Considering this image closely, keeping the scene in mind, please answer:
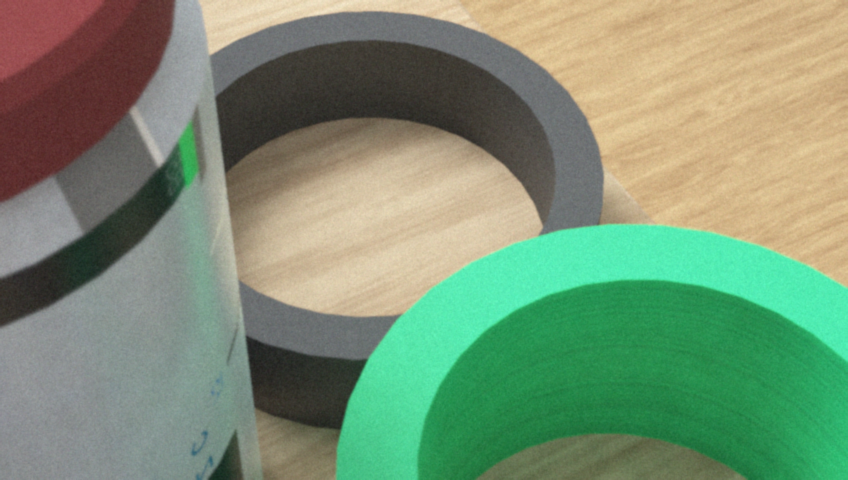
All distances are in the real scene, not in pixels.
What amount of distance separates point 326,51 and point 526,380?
0.097 m

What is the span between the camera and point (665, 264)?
24.2cm

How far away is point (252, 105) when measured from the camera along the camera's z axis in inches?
12.32

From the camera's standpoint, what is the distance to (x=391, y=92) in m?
0.324

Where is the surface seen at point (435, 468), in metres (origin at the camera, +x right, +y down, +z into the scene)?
(0.002, 0.039, 0.245)

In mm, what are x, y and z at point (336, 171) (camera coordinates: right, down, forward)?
(-20, -15, 320)

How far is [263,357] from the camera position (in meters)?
0.263

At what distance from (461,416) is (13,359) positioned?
0.104 metres

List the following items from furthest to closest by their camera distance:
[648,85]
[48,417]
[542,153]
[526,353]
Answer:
[648,85], [542,153], [526,353], [48,417]

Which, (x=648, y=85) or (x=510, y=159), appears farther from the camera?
(x=648, y=85)

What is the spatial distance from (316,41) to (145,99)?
0.157 m

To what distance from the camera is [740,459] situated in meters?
0.268

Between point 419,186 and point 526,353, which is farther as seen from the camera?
point 419,186

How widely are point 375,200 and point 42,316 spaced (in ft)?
0.540

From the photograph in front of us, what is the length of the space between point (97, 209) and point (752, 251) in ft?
0.427

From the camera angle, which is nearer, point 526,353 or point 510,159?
point 526,353

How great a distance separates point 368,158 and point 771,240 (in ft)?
4.095

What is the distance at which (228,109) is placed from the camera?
30.7 cm

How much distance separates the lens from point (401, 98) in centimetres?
32.5

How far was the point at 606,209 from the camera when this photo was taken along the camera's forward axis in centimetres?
31.4

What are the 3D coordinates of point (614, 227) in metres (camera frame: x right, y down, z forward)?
(0.033, -0.002, 0.247)

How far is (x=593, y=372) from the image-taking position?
260mm

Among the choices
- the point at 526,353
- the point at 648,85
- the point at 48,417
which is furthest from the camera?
the point at 648,85
